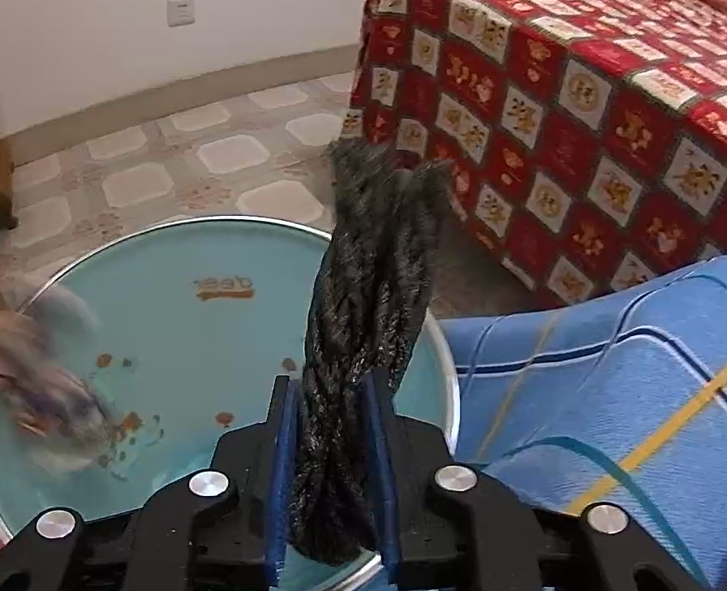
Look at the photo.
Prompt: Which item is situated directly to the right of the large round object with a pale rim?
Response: The blue striped fabric

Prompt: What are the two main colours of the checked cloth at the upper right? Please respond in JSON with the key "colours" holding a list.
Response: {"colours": ["red", "white"]}

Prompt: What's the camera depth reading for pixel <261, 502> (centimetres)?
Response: 7.8 centimeters

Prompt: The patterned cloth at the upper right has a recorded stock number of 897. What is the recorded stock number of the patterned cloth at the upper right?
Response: The recorded stock number of the patterned cloth is 897.

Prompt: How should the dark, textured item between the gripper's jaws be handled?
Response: Keep a firm, even grip on it and move it slowly so that it does not slip from the jaws.

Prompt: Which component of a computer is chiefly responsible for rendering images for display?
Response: The graphics processing unit

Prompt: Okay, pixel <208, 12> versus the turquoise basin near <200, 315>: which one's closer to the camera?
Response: the turquoise basin near <200, 315>

